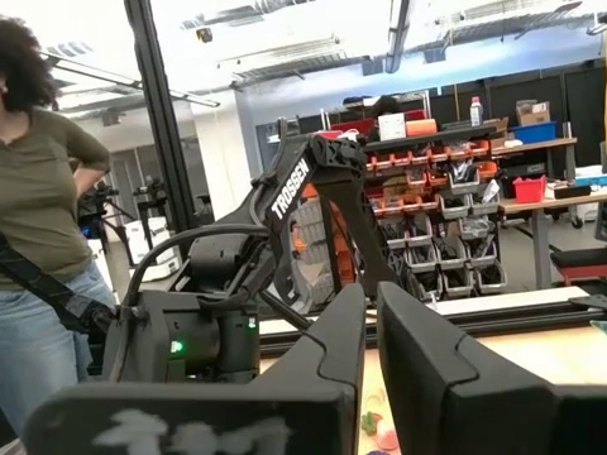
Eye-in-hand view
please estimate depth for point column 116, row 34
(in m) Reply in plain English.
In this image, the depth of point column 116, row 34 is roughly 3.52 meters.

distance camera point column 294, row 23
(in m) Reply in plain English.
The depth of point column 294, row 23 is 3.78 meters.

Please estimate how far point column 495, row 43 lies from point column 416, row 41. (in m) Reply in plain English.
Going straight from point column 495, row 43 to point column 416, row 41 covers 0.80 meters.

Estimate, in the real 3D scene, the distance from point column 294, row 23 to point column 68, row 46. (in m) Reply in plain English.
Taking depth into account, point column 294, row 23 and point column 68, row 46 are 1.95 meters apart.

